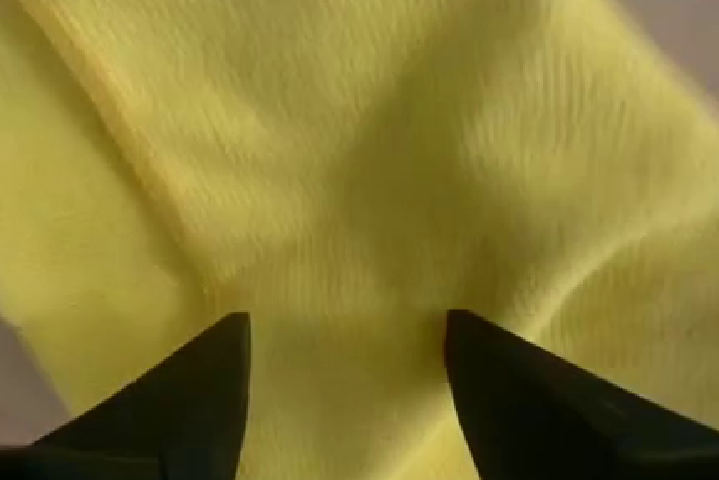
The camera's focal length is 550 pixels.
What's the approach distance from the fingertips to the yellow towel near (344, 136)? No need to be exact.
0.02 metres.
